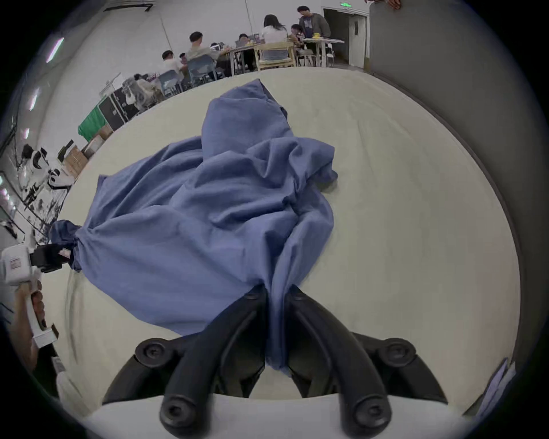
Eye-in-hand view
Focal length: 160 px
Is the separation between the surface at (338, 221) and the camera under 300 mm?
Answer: Yes.
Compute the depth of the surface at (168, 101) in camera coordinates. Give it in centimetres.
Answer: 66.2
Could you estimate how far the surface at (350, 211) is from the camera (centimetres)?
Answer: 15.6
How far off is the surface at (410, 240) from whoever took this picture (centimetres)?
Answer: 13.0
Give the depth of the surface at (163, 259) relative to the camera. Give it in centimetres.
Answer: 17.9
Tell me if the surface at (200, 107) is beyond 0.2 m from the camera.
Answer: Yes.
